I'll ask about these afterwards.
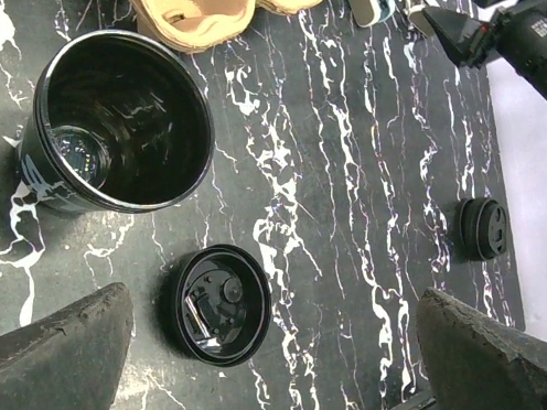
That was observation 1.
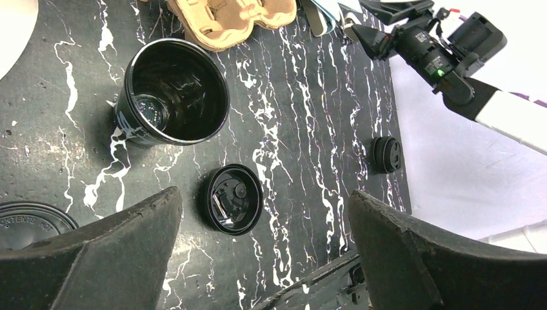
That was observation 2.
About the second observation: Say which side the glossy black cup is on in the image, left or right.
Left.
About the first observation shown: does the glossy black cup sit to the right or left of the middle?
Left.
